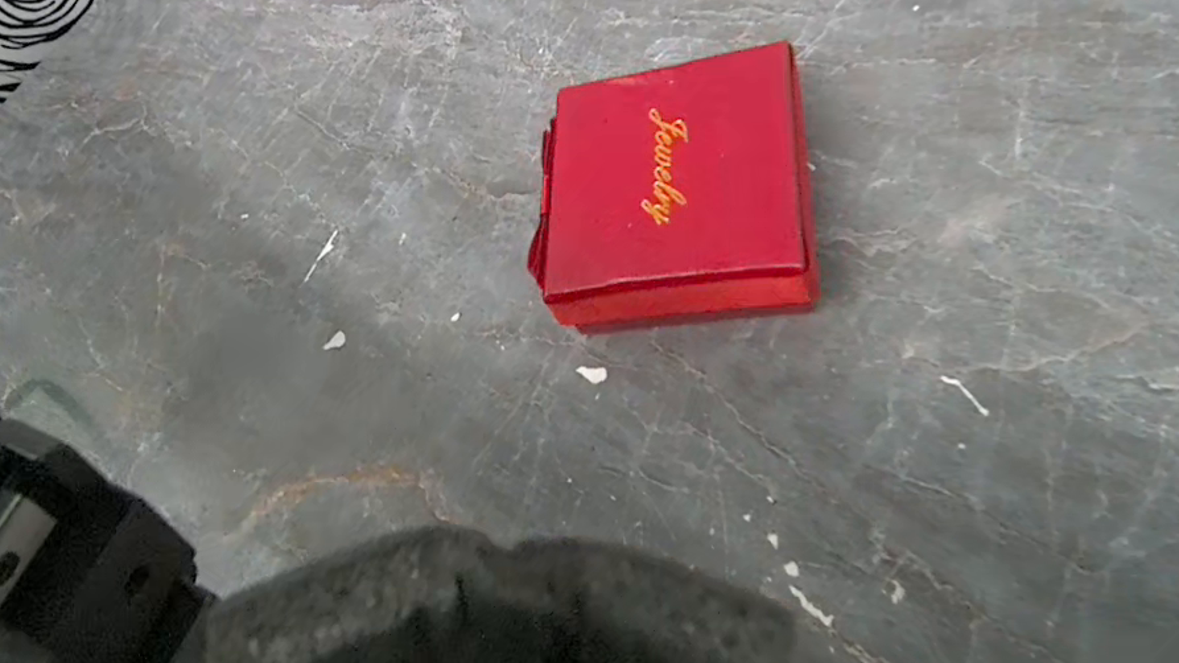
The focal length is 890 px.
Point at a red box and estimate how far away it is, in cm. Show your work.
Position in the image: (671, 230)
Endpoints: (543, 200), (808, 175)
Size in pixels = √((808 - 543)² + (200 - 175)²) = 266 px
Real size ≈ 8.8 cm
Depth = focal length × real size / size in pixels = 890 × 8.8 / 266 = 29.4 cm
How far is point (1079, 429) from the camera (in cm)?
24.3
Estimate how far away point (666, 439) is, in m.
0.291
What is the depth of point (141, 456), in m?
0.387
